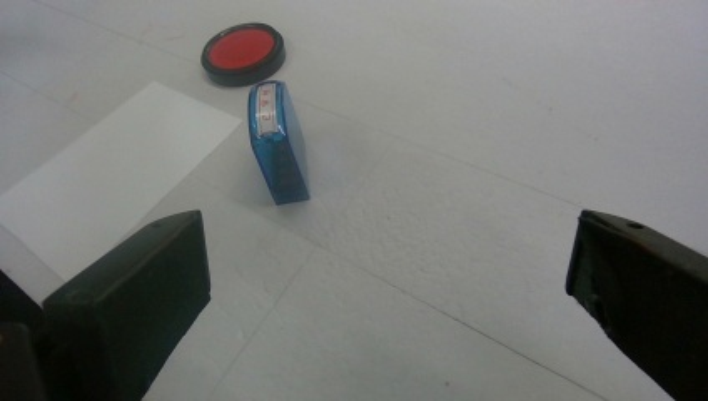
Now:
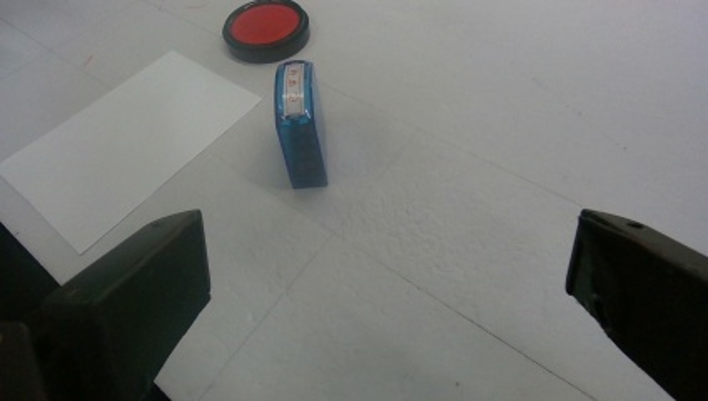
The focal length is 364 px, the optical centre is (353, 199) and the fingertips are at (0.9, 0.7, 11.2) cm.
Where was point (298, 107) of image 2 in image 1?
[272, 125]
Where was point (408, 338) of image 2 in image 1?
[396, 342]
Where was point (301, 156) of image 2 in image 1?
[280, 172]
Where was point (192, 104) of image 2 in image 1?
[175, 131]
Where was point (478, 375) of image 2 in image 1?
[467, 372]
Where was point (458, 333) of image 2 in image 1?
[445, 333]
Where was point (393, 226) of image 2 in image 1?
[376, 233]
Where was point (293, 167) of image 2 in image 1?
[273, 184]
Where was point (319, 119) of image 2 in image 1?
[295, 135]
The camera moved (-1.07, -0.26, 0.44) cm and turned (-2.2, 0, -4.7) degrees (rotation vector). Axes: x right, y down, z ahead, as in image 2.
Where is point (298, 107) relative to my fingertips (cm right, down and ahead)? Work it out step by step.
In image 1: (272, 125)
Lens distortion: small
Corrected for the turn = (272, 125) rotated by (2.2, 0, 4.7) degrees = (278, 104)
Shift in x = 278 - 298 = -20 px
Pixels from centre = 278 - 353 = -75 px
Depth = (focal length * move right - pixels from centre * move ahead) / shift = (364 * (-1.07) - (-75) * 0.44) / (-20) = (-389.48 - (-33)) / (-20) = -356.48 / (-20) = 17.8 cm
Right of the camera = (x - centre x) * depth / focal length = (298 - 353) * 17.8 / 364 = -2.7 cm
Down from the camera = (y - centre y) * depth / focal length = (107 - 199) * 17.8 / 364 = -4.5 cm
From the fingertips = (right, down, depth) - fingertips = (-2.7, -4.5, 17.8) - (0.9, 0.7, 11.2) = (-3.6, -5.2, 6.6) cm
Between the fingers? no
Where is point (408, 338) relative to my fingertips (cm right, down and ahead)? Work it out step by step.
In image 1: (396, 342)
Lens distortion: small
Corrected for the turn = (396, 342) rotated by (2.2, 0, 4.7) degrees = (384, 329)
Shift in x = 384 - 408 = -24 px
Pixels from centre = 384 - 353 = 31 px
Depth = (focal length * move right - pixels from centre * move ahead) / shift = (364 * (-1.07) - 31 * 0.44) / (-24) = (-389.48 - 13.64) / (-24) = -403.12 / (-24) = 16.8 cm
Right of the camera = (x - centre x) * depth / focal length = (408 - 353) * 16.8 / 364 = 2.5 cm
Down from the camera = (y - centre y) * depth / focal length = (338 - 199) * 16.8 / 364 = 6.4 cm
From the fingertips = (right, down, depth) - fingertips = (2.5, 6.4, 16.8) - (0.9, 0.7, 11.2) = (1.6, 5.7, 5.6) cm
Between the fingers? no
